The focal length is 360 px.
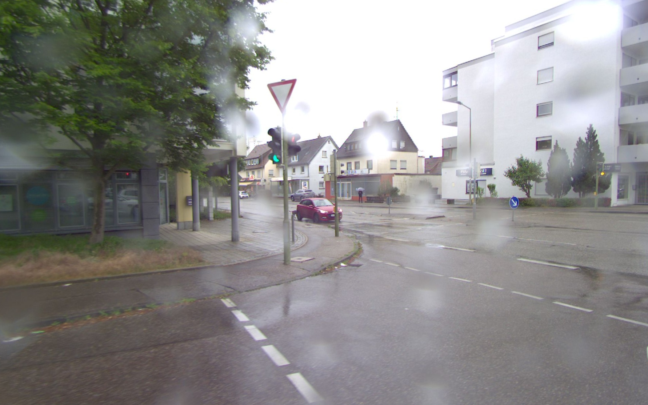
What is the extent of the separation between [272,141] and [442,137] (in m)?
38.1

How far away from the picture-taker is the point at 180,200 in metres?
16.6

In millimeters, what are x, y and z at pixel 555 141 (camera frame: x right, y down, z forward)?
(19190, -4871, 30098)

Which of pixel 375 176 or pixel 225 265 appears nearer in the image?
pixel 225 265

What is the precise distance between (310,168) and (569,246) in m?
53.2

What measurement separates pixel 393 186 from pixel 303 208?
23.7 meters

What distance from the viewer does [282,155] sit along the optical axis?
27.6ft

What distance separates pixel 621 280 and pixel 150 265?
30.5ft

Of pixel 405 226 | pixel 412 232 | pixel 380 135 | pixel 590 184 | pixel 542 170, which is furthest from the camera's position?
pixel 380 135

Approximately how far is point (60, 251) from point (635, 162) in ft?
124

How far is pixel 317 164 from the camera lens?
2514 inches

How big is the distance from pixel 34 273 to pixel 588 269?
35.7 ft

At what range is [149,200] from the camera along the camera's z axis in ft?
36.6

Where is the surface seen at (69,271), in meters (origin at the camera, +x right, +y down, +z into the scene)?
(-4.25, 1.10, 5.90)

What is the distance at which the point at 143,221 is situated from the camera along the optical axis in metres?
11.1

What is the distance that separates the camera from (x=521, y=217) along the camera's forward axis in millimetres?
18092

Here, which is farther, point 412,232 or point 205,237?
point 412,232

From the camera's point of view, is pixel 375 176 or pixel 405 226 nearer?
pixel 405 226

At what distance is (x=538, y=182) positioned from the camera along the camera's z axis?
31375mm

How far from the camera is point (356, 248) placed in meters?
11.3

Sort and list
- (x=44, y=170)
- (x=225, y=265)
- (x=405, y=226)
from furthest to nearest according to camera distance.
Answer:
(x=405, y=226), (x=44, y=170), (x=225, y=265)

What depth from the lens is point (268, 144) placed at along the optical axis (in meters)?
8.34

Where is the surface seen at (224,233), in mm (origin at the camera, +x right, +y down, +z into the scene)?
(-4037, 1222, 14368)
